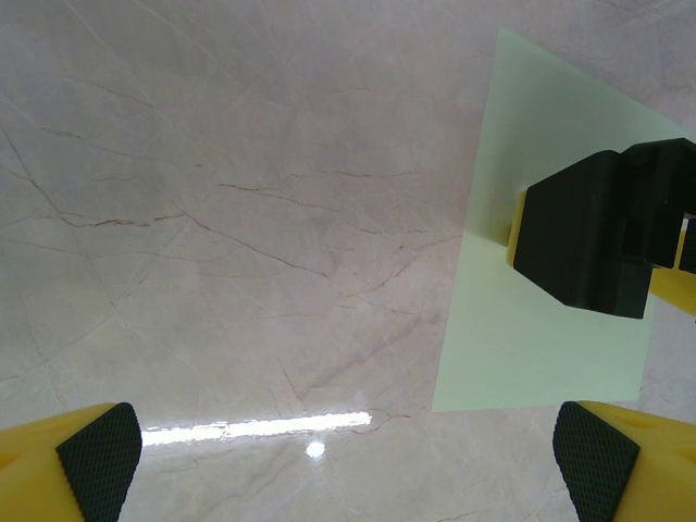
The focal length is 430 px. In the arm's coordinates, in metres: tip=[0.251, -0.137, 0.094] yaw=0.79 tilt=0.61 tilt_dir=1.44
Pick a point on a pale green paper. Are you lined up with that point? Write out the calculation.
Pale green paper: pixel (518, 348)
Spot straight below the gripper: (241, 339)
Gap right in the picture ~ 0.153 m
Gap up in the picture ~ -0.027 m
Picture right, in the arm's axes = (cos(yaw), sin(yaw)) = (cos(0.79), sin(0.79)) = (0.704, 0.710)
Picture up, in the arm's axes = (-sin(yaw), cos(yaw)) = (-0.710, 0.704)
Move = gap right * picture right + gap up * picture up = 0.153 * (0.704, 0.710) + (-0.027) * (-0.710, 0.704) = (0.127, 0.090) m
New position = tip + move = (0.251, -0.137) + (0.127, 0.090) = (0.378, -0.047) m
Length of the move = sqrt(0.127**2 + 0.090**2) = 0.156 m
Lined up (within 0.02 m)? 0.156 >= 0.02, so no
